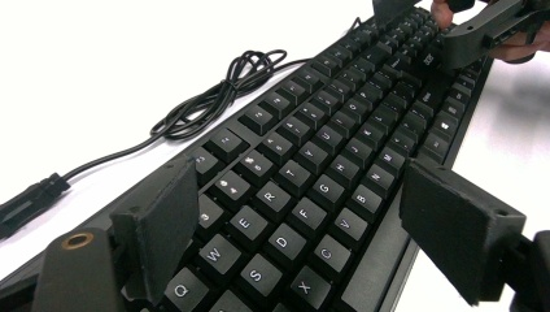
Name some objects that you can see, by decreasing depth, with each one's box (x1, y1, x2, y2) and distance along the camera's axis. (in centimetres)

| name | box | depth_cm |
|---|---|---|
| coiled black USB cable | [0, 49, 307, 239] | 22.5 |
| black keyboard | [132, 8, 490, 311] | 15.0 |

